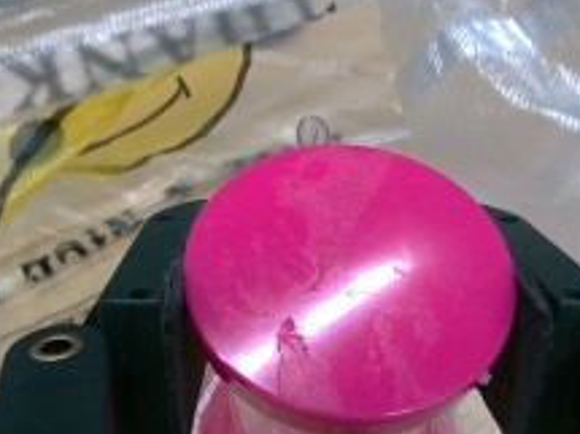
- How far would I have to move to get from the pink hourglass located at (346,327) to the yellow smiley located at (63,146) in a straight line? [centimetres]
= 14.0
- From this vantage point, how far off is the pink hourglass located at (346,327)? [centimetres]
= 7.2
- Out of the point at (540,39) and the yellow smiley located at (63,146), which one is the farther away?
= yellow smiley located at (63,146)
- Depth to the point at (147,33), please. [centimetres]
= 17.2
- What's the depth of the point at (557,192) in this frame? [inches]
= 5.0
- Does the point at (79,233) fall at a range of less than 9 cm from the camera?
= no
